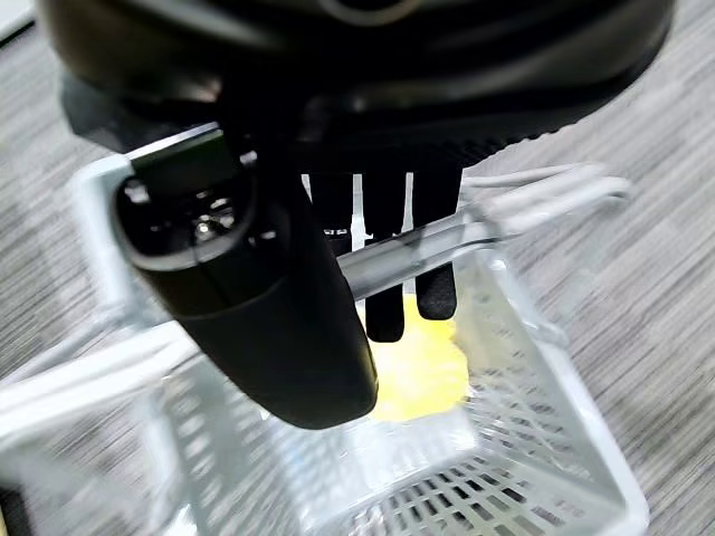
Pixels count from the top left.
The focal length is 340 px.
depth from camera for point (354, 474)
Roughly 0.399 m from the viewpoint.

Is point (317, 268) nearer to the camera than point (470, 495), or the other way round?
Point (317, 268), by the look of it.

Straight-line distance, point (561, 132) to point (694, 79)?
They're about 0.309 m apart.

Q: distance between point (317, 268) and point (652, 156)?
About 0.880 m, straight-line.

